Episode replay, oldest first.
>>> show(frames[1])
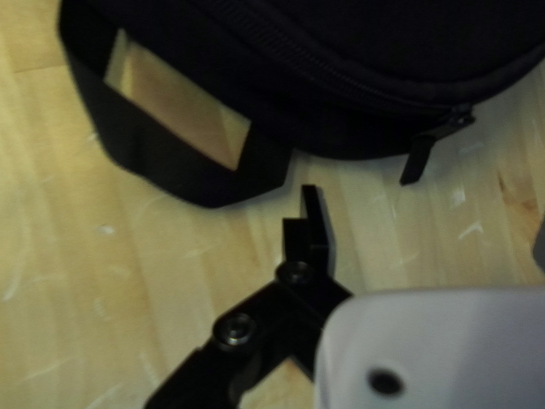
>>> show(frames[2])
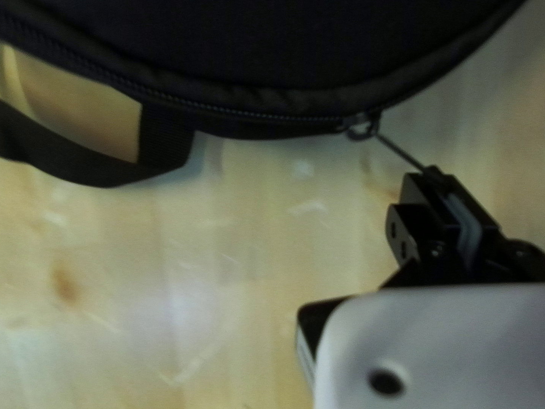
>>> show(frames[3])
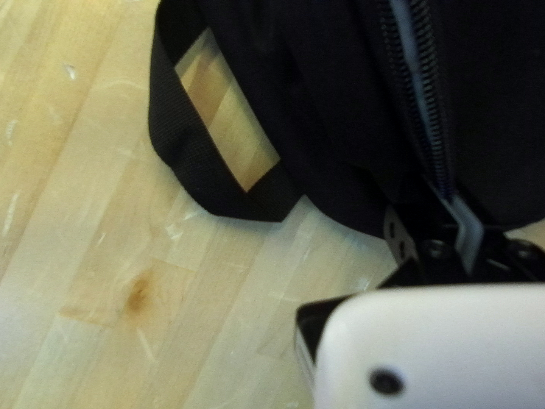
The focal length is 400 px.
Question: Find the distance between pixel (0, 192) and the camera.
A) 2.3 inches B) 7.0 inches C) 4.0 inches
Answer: B) 7.0 inches

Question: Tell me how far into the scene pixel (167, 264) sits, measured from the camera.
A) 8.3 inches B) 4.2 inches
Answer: A) 8.3 inches

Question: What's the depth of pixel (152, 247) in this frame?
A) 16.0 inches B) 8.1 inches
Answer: B) 8.1 inches

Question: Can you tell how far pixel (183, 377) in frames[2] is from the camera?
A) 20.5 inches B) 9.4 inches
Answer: B) 9.4 inches

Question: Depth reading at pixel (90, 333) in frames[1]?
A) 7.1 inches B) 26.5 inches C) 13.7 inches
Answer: A) 7.1 inches

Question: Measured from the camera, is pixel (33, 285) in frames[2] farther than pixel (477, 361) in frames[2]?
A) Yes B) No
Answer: A) Yes

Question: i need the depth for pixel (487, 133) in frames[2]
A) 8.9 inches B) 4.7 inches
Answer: A) 8.9 inches

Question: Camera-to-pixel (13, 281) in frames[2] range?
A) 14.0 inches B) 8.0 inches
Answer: B) 8.0 inches

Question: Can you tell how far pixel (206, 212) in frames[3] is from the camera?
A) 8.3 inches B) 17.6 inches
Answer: A) 8.3 inches

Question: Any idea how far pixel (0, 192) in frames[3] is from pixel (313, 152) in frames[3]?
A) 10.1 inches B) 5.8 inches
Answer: B) 5.8 inches

